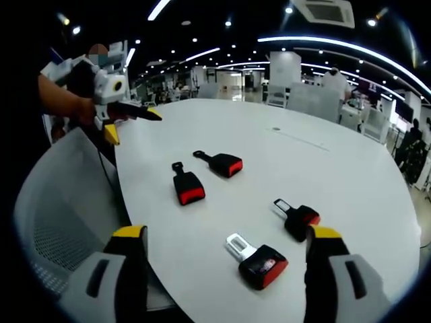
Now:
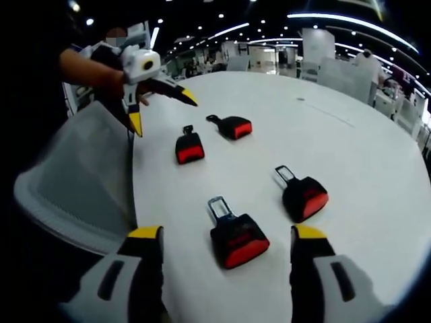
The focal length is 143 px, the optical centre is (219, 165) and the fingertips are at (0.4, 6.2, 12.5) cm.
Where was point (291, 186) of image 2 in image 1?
[290, 215]
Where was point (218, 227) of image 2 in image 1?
[244, 260]
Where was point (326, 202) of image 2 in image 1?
[319, 222]
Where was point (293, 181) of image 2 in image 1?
[291, 210]
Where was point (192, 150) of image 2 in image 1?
[194, 191]
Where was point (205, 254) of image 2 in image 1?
[237, 284]
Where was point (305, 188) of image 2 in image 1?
[303, 215]
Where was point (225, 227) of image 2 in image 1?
[250, 258]
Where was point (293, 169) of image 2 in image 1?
[286, 199]
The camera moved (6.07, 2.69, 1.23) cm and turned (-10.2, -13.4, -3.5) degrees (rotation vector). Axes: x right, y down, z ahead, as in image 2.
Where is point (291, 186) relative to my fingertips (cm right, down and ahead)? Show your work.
Same point in image 1: (290, 215)
Lens distortion: too large to triangulate
Estimated depth: about 15.9 cm
Right of the camera: about 8.8 cm
Down from the camera: about 2.6 cm
From the fingertips = (right, down, depth) - fingertips = (8.8, 2.6, 15.9) - (0.4, 6.2, 12.5) = (8.4, -3.6, 3.4) cm
Between the fingers? no
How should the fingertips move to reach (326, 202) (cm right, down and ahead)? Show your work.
Same point in image 1: (319, 222)
Lens distortion: too large to triangulate
Estimated depth: about 13.6 cm
Right of the camera: about 13.1 cm
Down from the camera: about 4.6 cm
From the fingertips = (right, down, depth) - fingertips = (13.1, 4.6, 13.6) - (0.4, 6.2, 12.5) = (12.7, -1.6, 1.1) cm
Between the fingers? no
